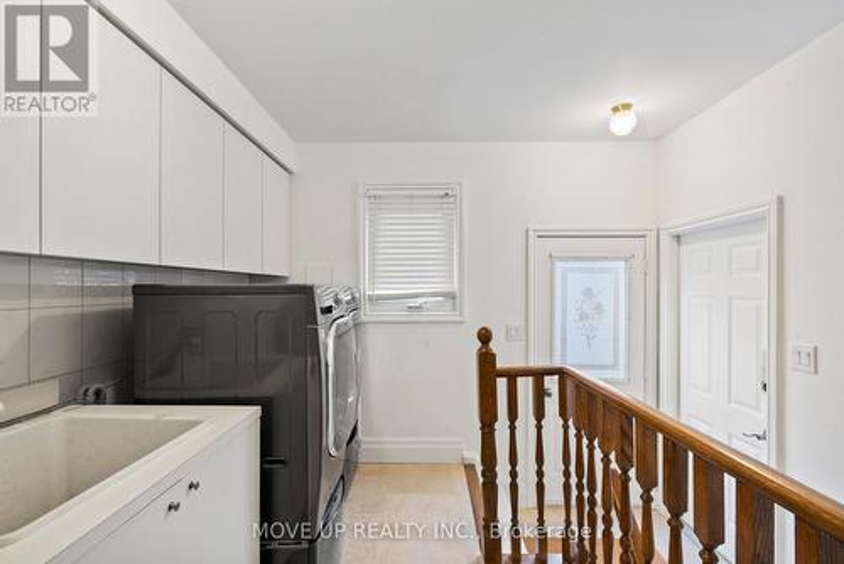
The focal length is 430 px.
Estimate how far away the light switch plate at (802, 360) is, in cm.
177.5
